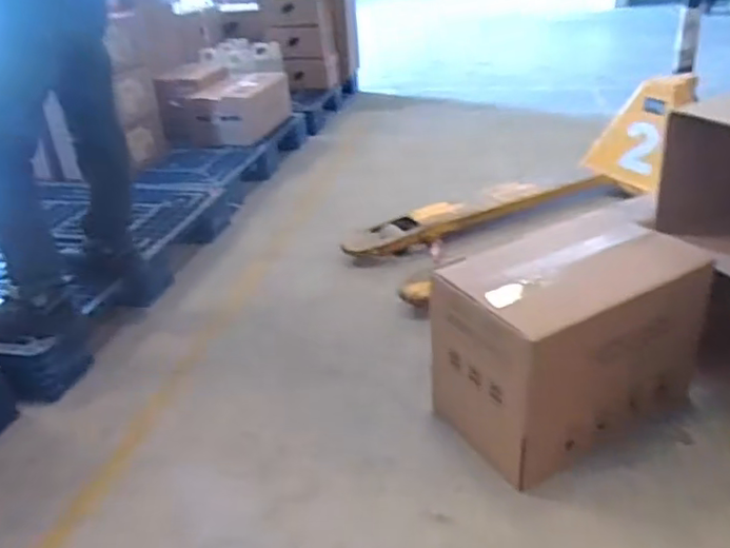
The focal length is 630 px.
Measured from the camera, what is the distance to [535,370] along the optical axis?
1125 millimetres

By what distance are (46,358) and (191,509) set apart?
0.559 meters

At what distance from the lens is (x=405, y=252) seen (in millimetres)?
2136

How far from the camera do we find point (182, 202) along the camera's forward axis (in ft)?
7.566

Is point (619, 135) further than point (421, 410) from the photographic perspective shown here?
Yes

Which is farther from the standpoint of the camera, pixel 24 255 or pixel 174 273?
pixel 174 273

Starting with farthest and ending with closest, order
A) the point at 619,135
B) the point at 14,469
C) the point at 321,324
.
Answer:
the point at 619,135 > the point at 321,324 > the point at 14,469

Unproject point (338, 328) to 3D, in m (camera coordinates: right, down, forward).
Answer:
(-0.079, 0.165, 1.913)

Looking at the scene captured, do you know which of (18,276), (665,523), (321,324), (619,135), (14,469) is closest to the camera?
(665,523)

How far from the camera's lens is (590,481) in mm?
1281

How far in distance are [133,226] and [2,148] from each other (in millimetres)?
579

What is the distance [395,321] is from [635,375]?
2.428ft

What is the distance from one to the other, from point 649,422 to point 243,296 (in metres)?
1.220

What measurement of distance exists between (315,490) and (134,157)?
160.2 centimetres

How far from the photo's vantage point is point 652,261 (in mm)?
1340

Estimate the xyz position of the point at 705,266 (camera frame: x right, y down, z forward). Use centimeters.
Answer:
(70.4, -1.6, 129.6)

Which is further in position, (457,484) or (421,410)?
(421,410)

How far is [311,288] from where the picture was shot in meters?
2.063

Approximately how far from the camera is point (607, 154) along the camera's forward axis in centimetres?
254.0

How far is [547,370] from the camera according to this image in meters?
1.134

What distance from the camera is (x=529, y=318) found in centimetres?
137.9

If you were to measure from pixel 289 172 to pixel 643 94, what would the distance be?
1.481 meters

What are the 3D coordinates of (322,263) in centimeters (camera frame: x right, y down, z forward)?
(-14.2, -3.3, 212.8)
